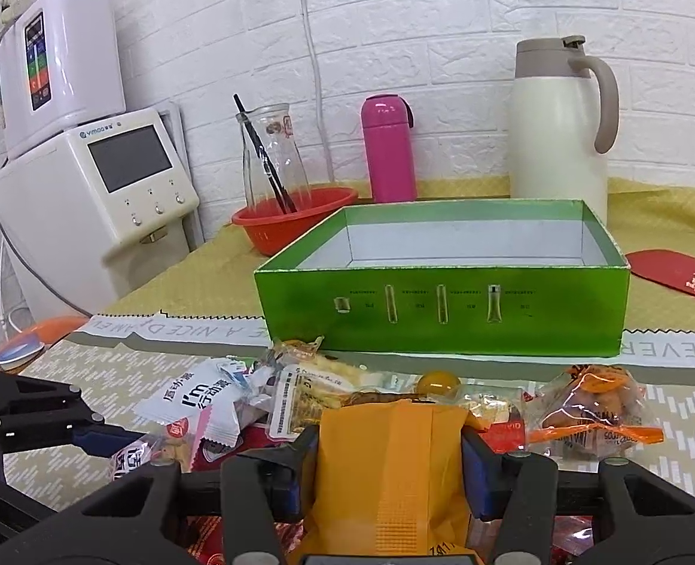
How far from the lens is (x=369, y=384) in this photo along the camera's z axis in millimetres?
285

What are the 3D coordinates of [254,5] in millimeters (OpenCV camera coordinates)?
(-170, -479, 650)

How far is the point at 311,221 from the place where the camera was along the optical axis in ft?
1.918

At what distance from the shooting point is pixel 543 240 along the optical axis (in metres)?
0.458

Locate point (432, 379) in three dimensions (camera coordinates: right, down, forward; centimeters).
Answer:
(5.4, 6.1, 27.3)

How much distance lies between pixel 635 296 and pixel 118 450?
0.426 m

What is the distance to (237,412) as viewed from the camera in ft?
0.751

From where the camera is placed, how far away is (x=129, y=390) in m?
0.352

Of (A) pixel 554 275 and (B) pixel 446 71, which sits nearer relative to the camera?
(A) pixel 554 275

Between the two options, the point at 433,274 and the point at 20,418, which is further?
the point at 433,274

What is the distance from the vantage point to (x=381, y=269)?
31.1 centimetres

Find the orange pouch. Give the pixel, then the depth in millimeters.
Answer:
[389,468], 112 millimeters

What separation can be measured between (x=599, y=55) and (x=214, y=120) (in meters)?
0.652

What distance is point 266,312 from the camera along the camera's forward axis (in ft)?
1.194

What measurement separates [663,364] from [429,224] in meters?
0.302

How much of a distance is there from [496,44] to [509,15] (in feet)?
0.164

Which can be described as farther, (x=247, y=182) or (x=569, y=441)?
(x=247, y=182)

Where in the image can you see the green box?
(442,307)

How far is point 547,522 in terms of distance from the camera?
60 millimetres
